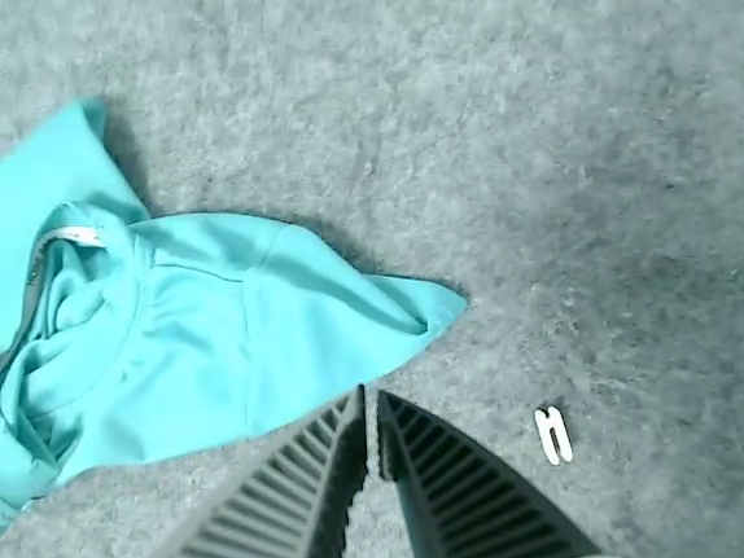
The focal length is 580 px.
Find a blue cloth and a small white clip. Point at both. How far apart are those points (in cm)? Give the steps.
Blue cloth: pixel (191, 333), depth ≈ 23.3 cm
Small white clip: pixel (548, 421), depth ≈ 22.2 cm
Difference across the image ≈ 14.3 cm
Depth difference = 23.3 − 22.2 = 1.1 cm
Straight-line distance = √(difference across the image² + depth difference²) = √(14.3² + 1.1²) = 14.3 cm
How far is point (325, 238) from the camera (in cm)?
24.0
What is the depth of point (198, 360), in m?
0.233
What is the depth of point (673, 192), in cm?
22.1
